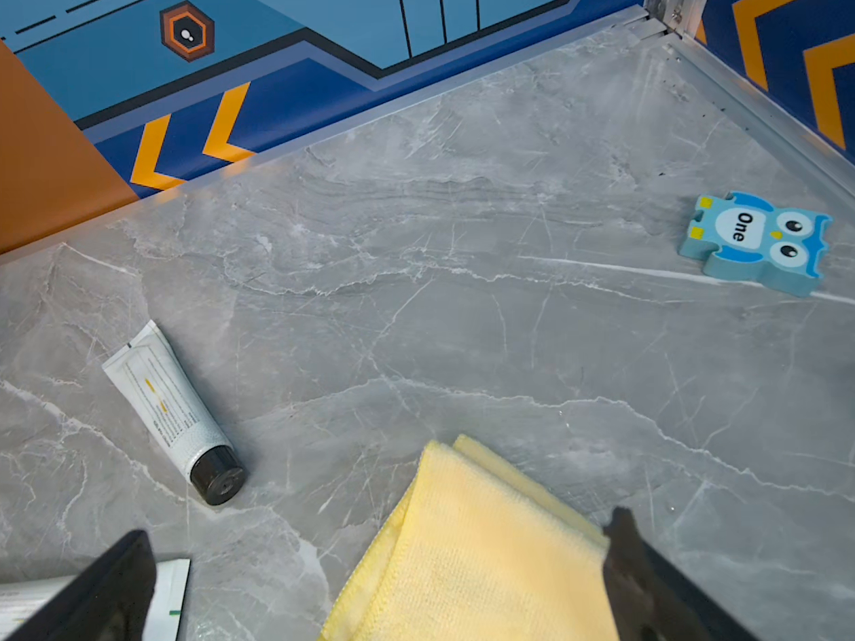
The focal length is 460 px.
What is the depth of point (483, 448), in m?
0.261
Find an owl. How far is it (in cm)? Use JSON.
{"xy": [762, 242], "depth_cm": 27.9}
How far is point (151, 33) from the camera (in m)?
0.399
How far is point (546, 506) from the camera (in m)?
0.243
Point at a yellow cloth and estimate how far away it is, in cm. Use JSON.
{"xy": [472, 618], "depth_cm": 21.9}
